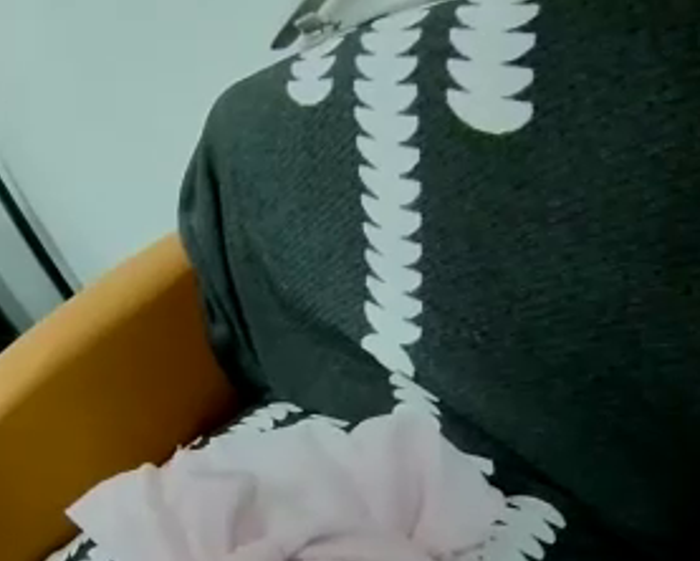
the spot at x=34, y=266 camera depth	1.30 metres.
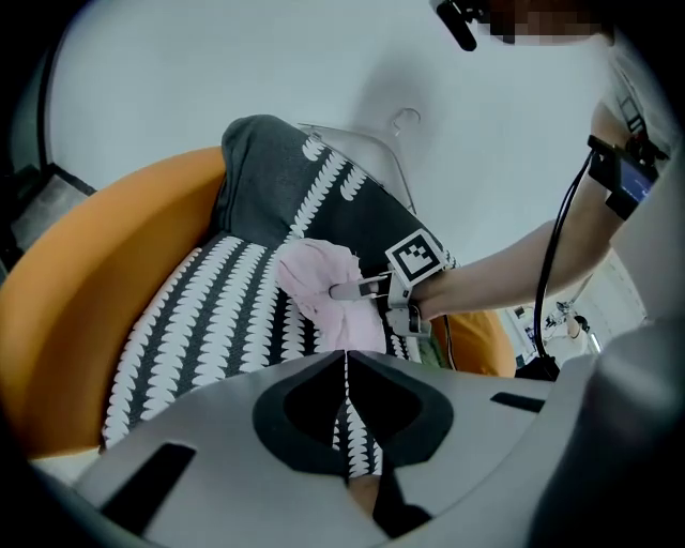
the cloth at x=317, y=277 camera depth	0.28 metres.
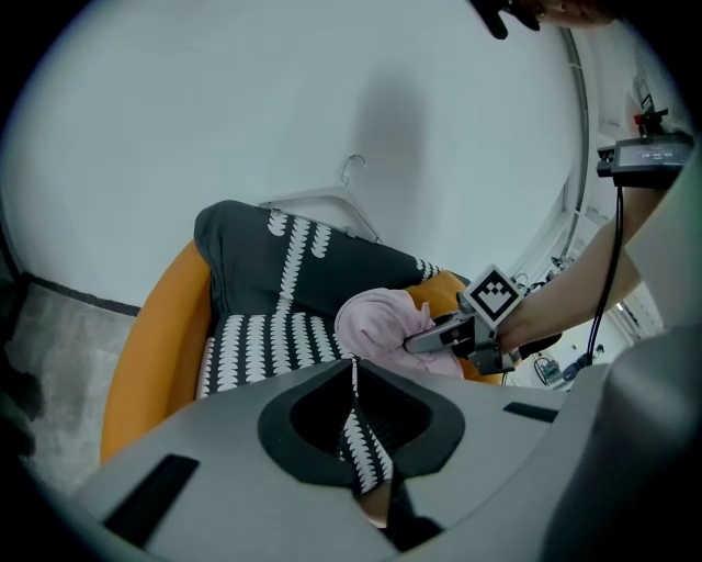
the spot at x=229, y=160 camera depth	0.28 metres.
